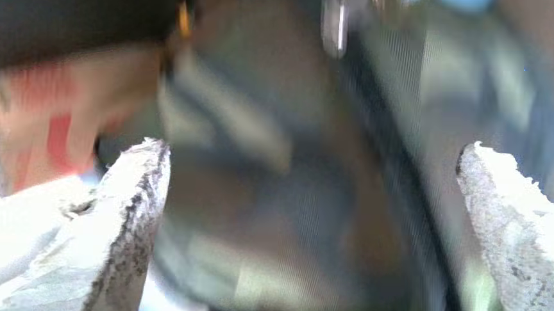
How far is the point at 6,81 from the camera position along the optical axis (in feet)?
1.49

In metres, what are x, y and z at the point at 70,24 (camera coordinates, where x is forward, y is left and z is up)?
(0.398, 0.195, 0.123)

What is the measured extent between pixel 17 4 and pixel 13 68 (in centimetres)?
11.6

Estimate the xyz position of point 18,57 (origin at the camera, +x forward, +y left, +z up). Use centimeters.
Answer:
(41.6, 25.7, 9.7)

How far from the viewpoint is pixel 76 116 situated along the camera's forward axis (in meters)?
0.50

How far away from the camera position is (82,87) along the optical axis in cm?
50.3

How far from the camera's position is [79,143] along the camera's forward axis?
534 mm

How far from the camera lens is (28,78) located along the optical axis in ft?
1.53

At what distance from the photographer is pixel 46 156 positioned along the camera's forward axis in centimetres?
52.6

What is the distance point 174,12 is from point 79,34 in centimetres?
10.0

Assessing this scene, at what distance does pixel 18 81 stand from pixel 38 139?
6.6 cm

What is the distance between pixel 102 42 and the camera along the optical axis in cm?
46.0

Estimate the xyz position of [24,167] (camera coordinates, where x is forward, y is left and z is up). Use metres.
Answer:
(0.516, 0.316, -0.015)

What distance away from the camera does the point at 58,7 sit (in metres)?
0.37

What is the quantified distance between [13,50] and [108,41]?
9.5 cm

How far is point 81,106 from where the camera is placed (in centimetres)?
50.2
